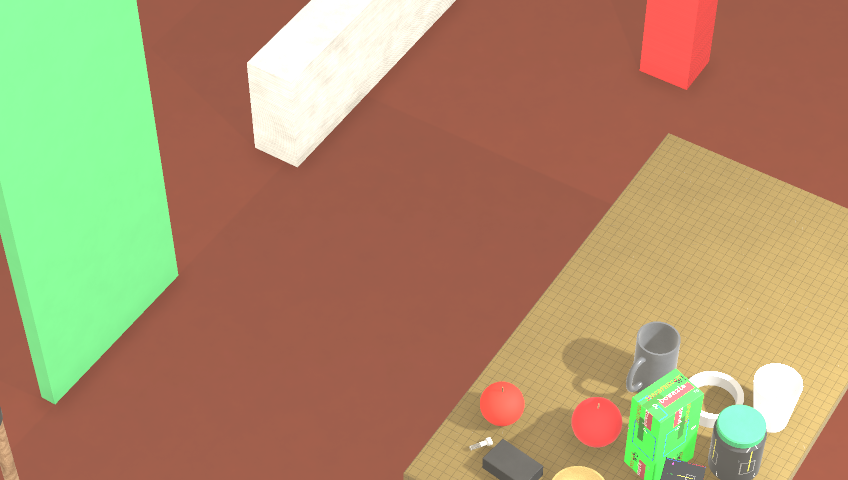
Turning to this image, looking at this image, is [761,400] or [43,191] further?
[43,191]

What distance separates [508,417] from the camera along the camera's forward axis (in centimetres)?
298.5

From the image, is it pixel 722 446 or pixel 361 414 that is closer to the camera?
pixel 722 446

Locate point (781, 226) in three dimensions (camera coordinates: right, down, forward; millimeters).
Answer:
(623, -24, 3310)

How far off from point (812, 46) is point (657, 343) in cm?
212.0

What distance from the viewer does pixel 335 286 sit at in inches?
174.00

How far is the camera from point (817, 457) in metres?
4.09

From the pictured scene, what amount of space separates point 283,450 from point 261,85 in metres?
0.93

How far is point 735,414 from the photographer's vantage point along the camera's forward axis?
290.4cm

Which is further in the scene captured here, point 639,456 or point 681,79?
point 681,79

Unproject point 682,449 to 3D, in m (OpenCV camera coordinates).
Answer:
(0.399, 0.324, 2.935)

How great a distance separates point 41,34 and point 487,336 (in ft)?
4.22

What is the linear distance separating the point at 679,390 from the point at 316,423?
4.739 ft

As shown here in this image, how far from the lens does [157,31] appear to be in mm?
5017

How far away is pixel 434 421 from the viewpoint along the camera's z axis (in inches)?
163.68

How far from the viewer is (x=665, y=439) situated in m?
2.87

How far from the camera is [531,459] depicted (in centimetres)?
294.8
